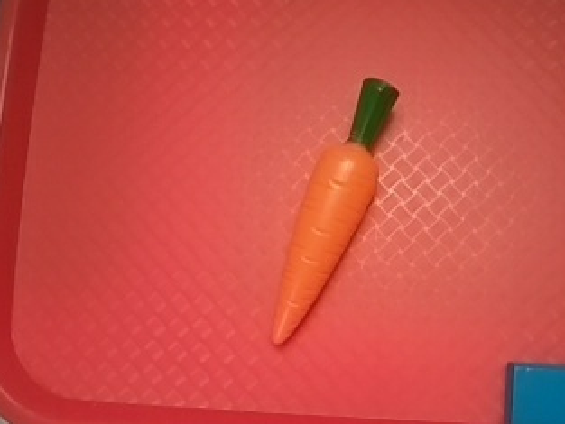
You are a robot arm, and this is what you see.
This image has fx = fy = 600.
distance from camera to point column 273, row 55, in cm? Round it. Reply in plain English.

About 30 cm.

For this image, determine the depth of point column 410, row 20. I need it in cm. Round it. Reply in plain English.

About 30 cm from the camera.

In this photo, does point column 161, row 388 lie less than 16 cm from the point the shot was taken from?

no

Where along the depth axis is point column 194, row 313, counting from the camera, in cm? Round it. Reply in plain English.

Looks like 28 cm.

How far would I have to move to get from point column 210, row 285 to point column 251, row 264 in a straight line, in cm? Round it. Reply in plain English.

About 2 cm, straight-line.

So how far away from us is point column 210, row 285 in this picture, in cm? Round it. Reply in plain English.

The depth is 28 cm.

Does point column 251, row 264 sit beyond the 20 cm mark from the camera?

yes

